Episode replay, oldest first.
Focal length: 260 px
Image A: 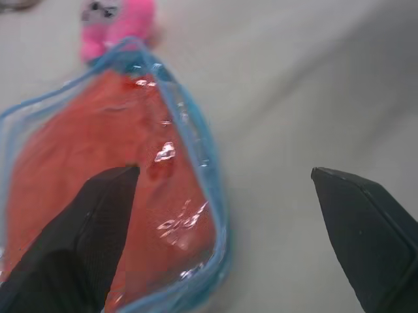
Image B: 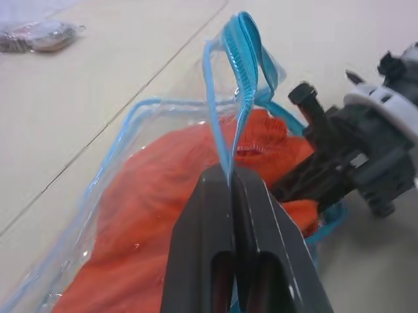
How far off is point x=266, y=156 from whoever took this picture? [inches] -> I'd say 7.2 inches.
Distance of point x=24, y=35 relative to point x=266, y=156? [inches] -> Approximately 20.9 inches.
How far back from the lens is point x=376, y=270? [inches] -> Somewhere near 6.4 inches.
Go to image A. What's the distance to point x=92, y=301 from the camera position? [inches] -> It's roughly 2.5 inches from the lens.
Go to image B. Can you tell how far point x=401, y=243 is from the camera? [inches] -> About 6.7 inches from the camera.
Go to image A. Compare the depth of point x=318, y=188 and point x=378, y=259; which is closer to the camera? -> Point x=378, y=259 is in front.
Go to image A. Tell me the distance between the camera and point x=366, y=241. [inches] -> 2.7 inches or so.
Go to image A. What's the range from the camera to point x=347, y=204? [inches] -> Close to 3.1 inches.
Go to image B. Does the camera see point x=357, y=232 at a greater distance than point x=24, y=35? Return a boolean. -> False
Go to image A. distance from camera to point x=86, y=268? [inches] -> It's 2.4 inches away.
